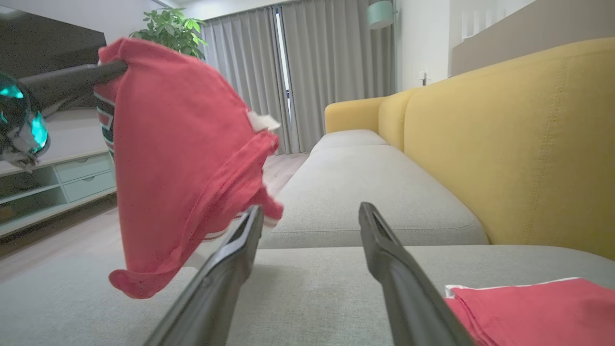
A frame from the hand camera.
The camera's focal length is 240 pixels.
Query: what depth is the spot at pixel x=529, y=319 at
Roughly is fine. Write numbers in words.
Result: nineteen centimetres
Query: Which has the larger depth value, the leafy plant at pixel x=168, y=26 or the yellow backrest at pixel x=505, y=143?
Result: the leafy plant
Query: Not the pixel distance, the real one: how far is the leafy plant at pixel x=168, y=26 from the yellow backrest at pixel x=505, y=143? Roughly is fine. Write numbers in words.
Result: three hundred forty-two centimetres
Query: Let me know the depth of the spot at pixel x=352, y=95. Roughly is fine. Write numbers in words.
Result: three hundred thirty centimetres
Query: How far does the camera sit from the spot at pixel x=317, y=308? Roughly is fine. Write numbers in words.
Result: twenty-eight centimetres
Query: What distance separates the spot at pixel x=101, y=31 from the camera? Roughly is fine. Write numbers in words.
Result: two hundred twenty centimetres
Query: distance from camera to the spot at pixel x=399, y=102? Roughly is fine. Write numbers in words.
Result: one hundred fifty centimetres
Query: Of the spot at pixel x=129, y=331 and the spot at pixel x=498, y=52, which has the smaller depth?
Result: the spot at pixel x=129, y=331
